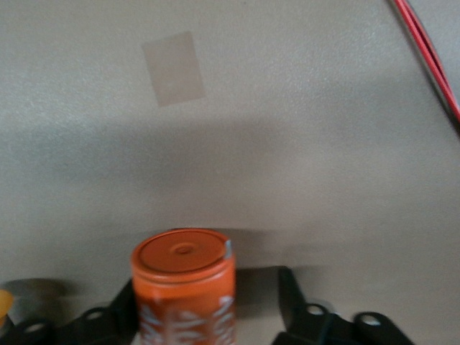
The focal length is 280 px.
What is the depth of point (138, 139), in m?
0.138
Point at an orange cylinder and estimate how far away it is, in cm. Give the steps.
Pixel: (182, 267)
Opposite edges: (133, 286), (234, 286)
Size in pixels = 234 - 133 = 101 px
Actual size ≈ 4.5 cm
Distance = focal length * actual size / size in pixels = 280 * 4.5 / 101 = 12.5 cm
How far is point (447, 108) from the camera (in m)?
0.129
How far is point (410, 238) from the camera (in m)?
0.144
